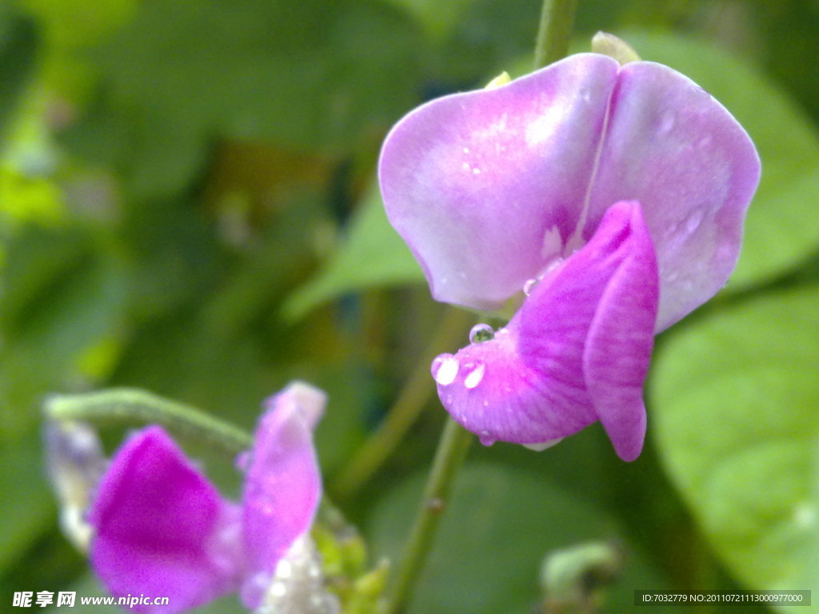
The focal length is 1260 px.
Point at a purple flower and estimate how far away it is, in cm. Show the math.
Location: (569, 237)
Edges: (501, 440), (628, 63)
Size in pixels = √((628 − 501)² + (440 − 63)²) = 398 px
Physical size ≈ 2.2 cm
Depth = focal length × physical size / size in pixels = 1260 × 2.2 / 398 = 7.0 cm
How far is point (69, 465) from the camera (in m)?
0.11
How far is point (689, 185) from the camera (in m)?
0.07
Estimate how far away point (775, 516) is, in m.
0.11
